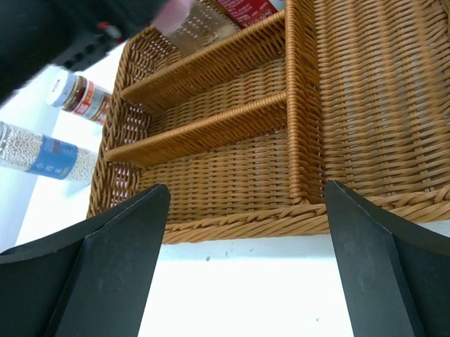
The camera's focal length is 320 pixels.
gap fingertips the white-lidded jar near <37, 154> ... 41.9 centimeters
